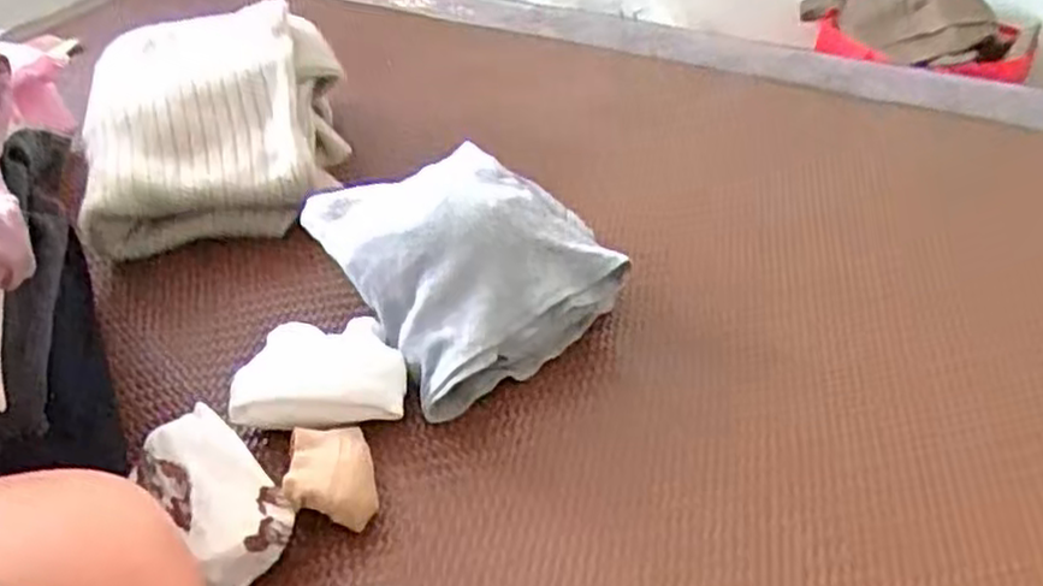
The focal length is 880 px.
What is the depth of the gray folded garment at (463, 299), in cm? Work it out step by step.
Endpoints: (317, 193), (460, 416)
Real size ≈ 16.7 cm
Apparent size = √((460 - 317)² + (416 - 193)²) = 265 px
Depth = focal length · real size / apparent size = 880 · 16.7 / 265 = 55.5 cm
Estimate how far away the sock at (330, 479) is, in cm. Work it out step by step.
Endpoints: (353, 426), (354, 532)
Real size ≈ 5.6 cm
Apparent size = √((354 - 353)² + (532 - 426)²) = 106 px
Depth = focal length · real size / apparent size = 880 · 5.6 / 106 = 46.5 cm
